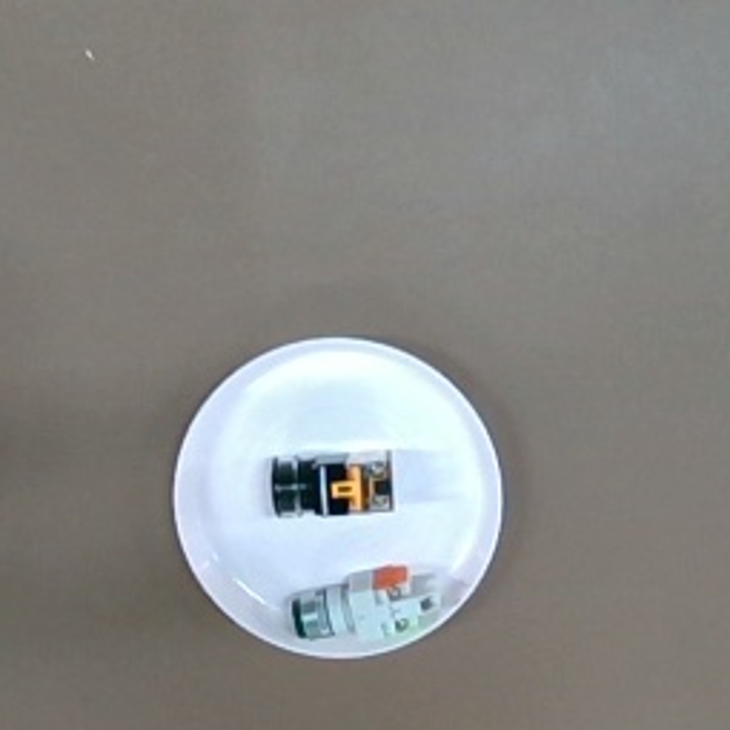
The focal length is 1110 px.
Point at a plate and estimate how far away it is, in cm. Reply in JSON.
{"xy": [330, 399], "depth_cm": 62.7}
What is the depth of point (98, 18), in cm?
60.0
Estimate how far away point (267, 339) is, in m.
0.627
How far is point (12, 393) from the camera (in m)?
0.637
